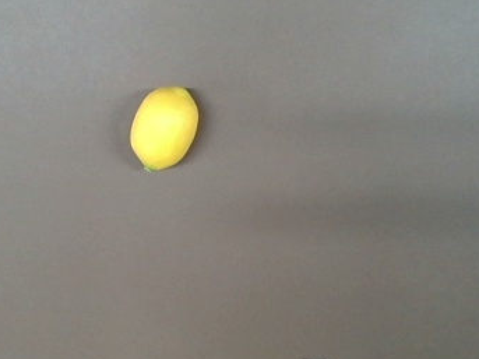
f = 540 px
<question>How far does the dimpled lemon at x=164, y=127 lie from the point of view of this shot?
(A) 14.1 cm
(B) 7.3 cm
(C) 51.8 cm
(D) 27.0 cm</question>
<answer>C</answer>
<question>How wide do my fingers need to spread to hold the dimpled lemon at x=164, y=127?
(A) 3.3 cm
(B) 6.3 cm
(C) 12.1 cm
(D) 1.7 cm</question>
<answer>B</answer>
